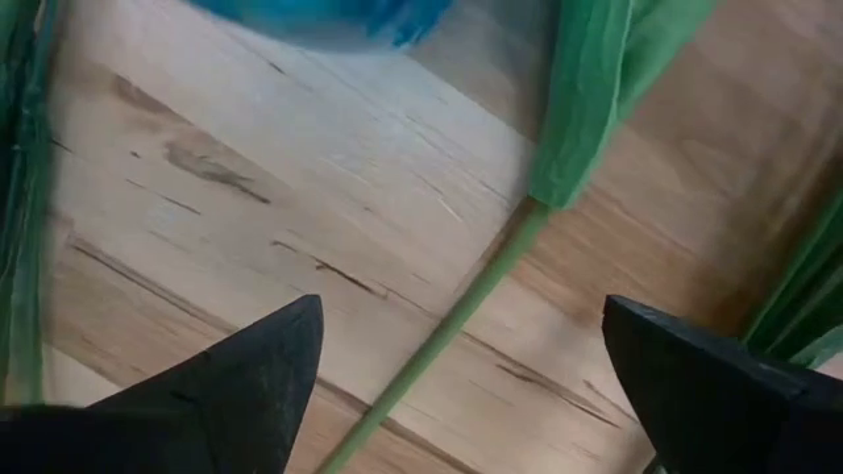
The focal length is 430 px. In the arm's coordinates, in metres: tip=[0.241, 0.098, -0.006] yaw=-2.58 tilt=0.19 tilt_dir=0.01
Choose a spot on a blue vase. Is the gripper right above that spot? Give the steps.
Blue vase: pixel (316, 20)
Where the gripper would land: (472, 301)
Offset right in the image ≈ -0.038 m
Offset up in the image ≈ 0.070 m
Image right, in the arm's axes = (cos(yaw), sin(yaw)) = (cos(-2.58), sin(-2.58)) = (-0.846, -0.533)
Image up, in the arm's axes = (-sin(yaw), cos(yaw)) = (0.533, -0.846)
Move = offset right * image right + offset up * image up = -0.038 * (-0.846, -0.533) + 0.070 * (0.533, -0.846) = (0.069, -0.039) m
New position = tip + move = (0.241, 0.098) + (0.069, -0.039) = (0.310, 0.059) m
Distance to move = sqrt(0.069^2 + (-0.039)^2) = 0.079 m
Lined up (within 0.02 m)? 0.079 >= 0.02, so no
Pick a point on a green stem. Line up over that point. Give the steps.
Green stem: pixel (435, 345)
Where the gripper would land: (472, 301)
Offset right in the image ≈ -0.009 m
Offset up in the image ≈ -0.013 m
Image right, in the arm's axes = (cos(yaw), sin(yaw)) = (cos(-2.58), sin(-2.58)) = (-0.846, -0.533)
Image up, in the arm's axes = (-sin(yaw), cos(yaw)) = (0.533, -0.846)
Move = offset right * image right + offset up * image up = -0.009 * (-0.846, -0.533) + (-0.013) * (0.533, -0.846) = (0.001, 0.016) m
New position = tip + move = (0.241, 0.098) + (0.001, 0.016) = (0.242, 0.114) m
Distance to move = sqrt(0.001^2 + 0.016^2) = 0.016 m
Lined up before the move (within 0.02 m)? 0.016 < 0.02, so yes
